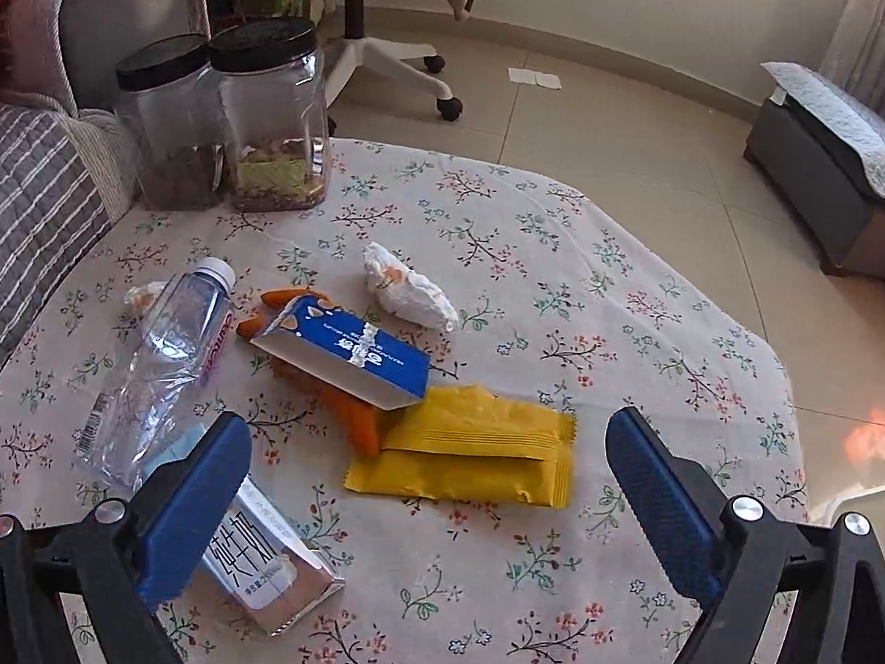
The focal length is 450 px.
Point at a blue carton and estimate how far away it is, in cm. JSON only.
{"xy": [313, 334], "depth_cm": 24.9}
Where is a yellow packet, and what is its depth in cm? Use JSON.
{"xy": [468, 443], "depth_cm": 24.5}
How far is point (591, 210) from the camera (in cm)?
44.1
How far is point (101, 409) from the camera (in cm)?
21.6
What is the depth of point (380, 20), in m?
1.536
